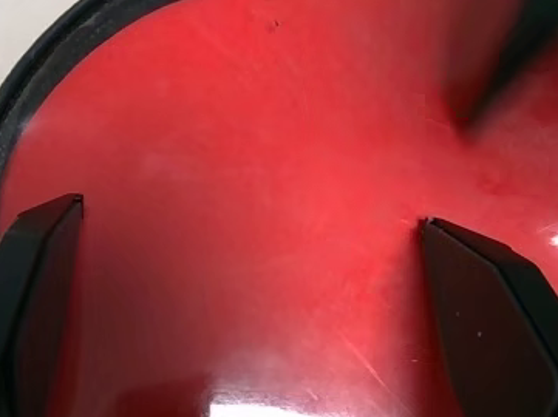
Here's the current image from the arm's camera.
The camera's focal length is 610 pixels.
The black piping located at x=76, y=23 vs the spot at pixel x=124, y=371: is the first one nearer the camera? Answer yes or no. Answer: No.
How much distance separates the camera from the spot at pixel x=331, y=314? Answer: 12.6 cm, roughly.
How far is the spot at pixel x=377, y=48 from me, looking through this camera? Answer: 14.5 cm from the camera.
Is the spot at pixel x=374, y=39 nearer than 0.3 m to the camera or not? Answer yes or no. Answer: Yes.
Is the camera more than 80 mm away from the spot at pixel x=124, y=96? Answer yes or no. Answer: Yes.
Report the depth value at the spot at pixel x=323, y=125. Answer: Depth: 13.8 cm.
